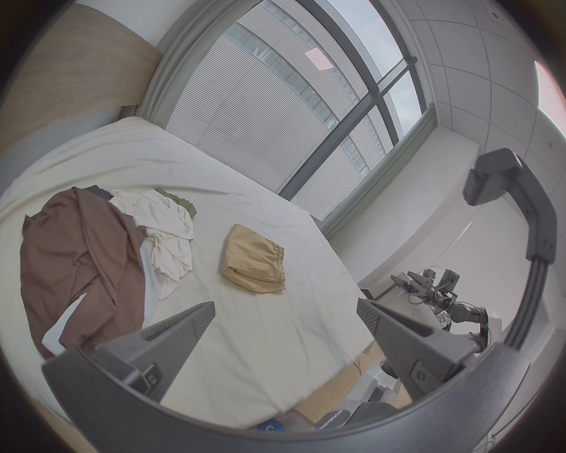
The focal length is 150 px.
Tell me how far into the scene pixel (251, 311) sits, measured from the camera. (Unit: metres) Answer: about 0.399 metres
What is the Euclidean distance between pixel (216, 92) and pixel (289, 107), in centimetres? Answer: about 63.6 centimetres
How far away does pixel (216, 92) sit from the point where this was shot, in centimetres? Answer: about 88.4 centimetres
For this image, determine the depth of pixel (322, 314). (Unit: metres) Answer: about 0.584 metres
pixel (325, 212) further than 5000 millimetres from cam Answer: no
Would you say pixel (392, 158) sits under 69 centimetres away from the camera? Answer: no
